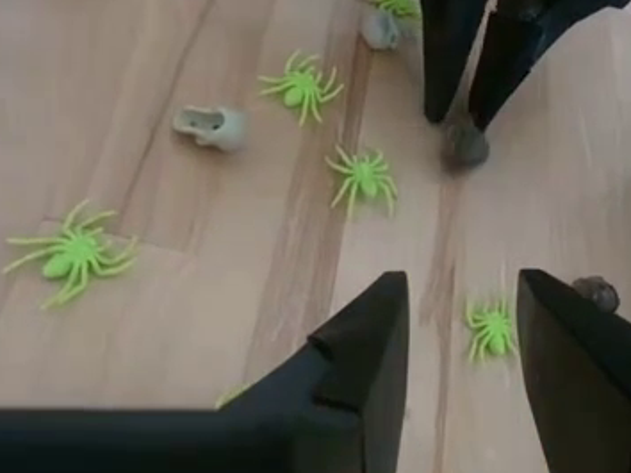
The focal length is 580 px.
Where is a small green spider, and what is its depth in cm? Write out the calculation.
Position in the image: (487, 318)
Opposite edges: (486, 308), (493, 356)
Size in the image = √((493 − 486)² + (356 − 308)²) = 49 px
Real size ≈ 1.8 cm
Depth = focal length × real size / size in the image = 580 × 1.8 / 49 = 21.3 cm
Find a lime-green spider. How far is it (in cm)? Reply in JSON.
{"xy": [73, 250], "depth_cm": 17.3}
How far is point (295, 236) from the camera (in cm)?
20.7
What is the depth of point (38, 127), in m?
0.18
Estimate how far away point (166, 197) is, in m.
0.19
